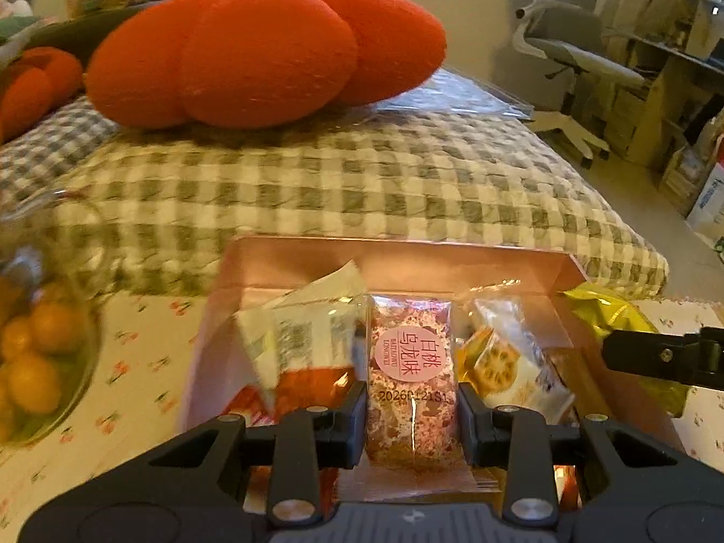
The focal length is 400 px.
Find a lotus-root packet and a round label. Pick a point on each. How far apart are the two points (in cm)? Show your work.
Lotus-root packet: pixel (508, 364), depth ≈ 22.1 cm
Round label: pixel (413, 364), depth ≈ 14.3 cm
Gap in the image plane ≈ 5.6 cm
Depth gap = 22.1 - 14.3 = 7.8 cm
Straight-line distance = √(gap in the image plane² + depth gap²) = √(5.6² + 7.8²) = 9.6 cm
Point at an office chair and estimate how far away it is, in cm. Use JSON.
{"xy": [567, 38], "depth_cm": 148.0}
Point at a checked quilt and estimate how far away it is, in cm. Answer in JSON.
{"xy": [361, 184], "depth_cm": 28.9}
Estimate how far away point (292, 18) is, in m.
0.23
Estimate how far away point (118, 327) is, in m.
0.23
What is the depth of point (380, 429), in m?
0.13
